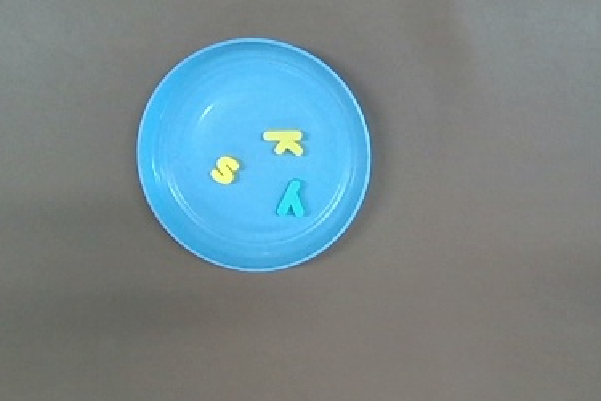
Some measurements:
1. Determine the physical width of the blue plate.
7.7 inches
